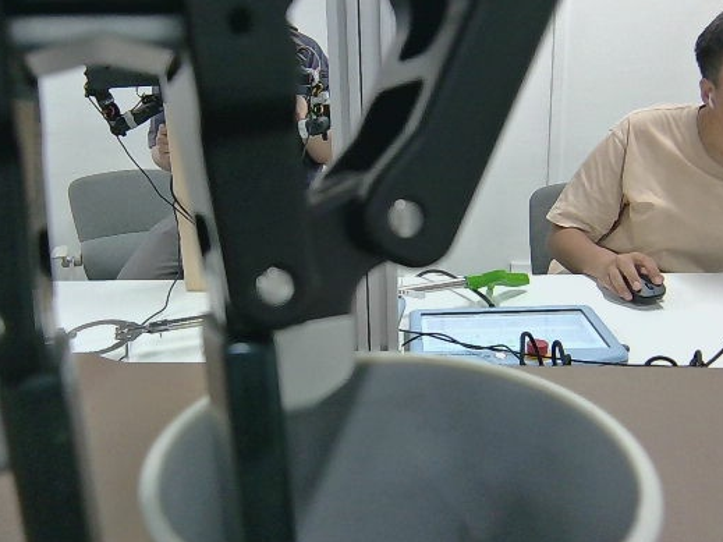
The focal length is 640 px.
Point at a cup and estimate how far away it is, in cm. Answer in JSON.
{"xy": [460, 486], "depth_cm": 15.1}
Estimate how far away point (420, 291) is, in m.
1.220
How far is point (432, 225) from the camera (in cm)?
9.8
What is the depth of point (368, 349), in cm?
68.7
